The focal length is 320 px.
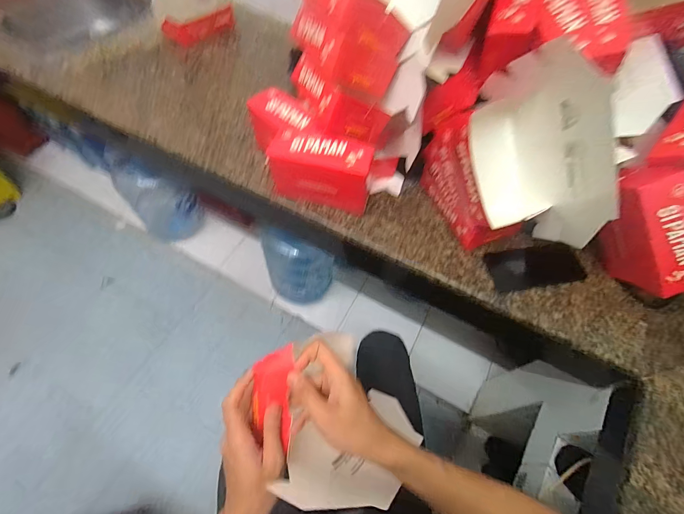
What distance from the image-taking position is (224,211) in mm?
1486

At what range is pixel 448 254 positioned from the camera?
592mm

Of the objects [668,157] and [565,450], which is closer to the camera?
[668,157]

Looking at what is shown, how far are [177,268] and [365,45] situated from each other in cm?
131.6

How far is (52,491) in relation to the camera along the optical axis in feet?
3.59

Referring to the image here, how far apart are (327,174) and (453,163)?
0.21m

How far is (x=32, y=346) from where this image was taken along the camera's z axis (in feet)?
4.32

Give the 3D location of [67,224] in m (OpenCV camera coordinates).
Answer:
(-1.340, -0.160, 1.587)

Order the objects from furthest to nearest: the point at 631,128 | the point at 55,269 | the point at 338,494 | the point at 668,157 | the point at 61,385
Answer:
the point at 55,269, the point at 61,385, the point at 631,128, the point at 668,157, the point at 338,494

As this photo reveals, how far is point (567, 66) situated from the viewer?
41.4 centimetres

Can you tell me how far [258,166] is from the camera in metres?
0.69

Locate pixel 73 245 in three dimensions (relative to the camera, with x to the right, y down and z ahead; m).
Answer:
(-1.278, -0.054, 1.547)

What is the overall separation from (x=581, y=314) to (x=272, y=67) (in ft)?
3.07

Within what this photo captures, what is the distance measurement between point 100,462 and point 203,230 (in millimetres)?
934

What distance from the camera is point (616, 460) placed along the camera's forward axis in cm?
45.1

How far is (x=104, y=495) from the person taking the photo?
1.08 m

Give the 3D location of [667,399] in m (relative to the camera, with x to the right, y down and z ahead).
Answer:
(0.473, 0.207, 0.472)

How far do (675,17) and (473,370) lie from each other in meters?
1.04

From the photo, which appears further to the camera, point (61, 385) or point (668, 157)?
point (61, 385)

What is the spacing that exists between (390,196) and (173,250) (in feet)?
3.95

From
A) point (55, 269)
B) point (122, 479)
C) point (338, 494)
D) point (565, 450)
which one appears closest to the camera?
point (338, 494)

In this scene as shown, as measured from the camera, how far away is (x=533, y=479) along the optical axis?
616mm

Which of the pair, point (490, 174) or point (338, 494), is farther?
point (490, 174)
